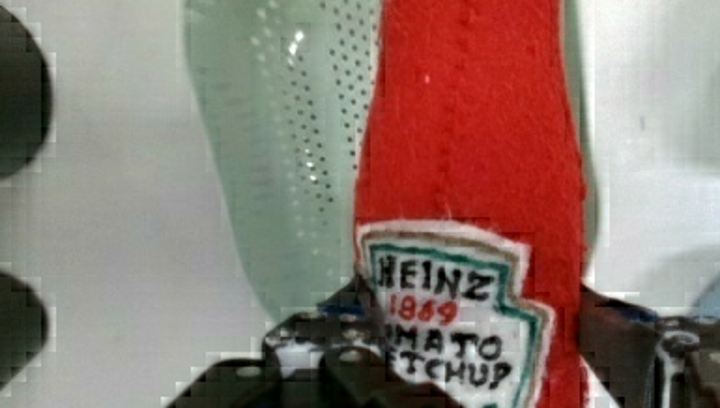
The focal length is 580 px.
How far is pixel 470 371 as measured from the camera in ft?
0.453

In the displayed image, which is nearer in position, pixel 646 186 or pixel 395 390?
pixel 395 390

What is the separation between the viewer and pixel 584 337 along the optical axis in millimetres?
151

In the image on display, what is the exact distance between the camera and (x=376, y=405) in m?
0.087

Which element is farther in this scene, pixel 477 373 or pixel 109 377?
pixel 109 377

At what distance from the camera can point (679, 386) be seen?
113 millimetres

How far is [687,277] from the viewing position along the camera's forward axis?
314mm

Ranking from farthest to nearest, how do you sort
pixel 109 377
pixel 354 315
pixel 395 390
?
pixel 109 377 > pixel 354 315 > pixel 395 390

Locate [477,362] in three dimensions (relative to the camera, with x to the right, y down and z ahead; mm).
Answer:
(28, 37, 138)

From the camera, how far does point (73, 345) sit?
0.941 feet

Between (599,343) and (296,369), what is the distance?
0.269ft

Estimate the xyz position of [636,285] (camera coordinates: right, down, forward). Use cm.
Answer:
(14.7, 4.3, 31.0)

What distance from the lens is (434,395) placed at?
0.089 m

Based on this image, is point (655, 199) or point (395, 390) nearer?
point (395, 390)

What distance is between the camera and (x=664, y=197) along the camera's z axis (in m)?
0.315

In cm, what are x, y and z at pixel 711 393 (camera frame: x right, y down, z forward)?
(5.6, 3.0, 9.4)

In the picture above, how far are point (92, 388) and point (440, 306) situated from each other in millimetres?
224

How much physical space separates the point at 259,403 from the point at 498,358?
0.213 feet

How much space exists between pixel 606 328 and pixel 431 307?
0.045 metres

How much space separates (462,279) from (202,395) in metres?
0.065

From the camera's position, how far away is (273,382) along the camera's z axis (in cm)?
10.3

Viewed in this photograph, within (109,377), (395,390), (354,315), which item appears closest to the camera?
(395,390)
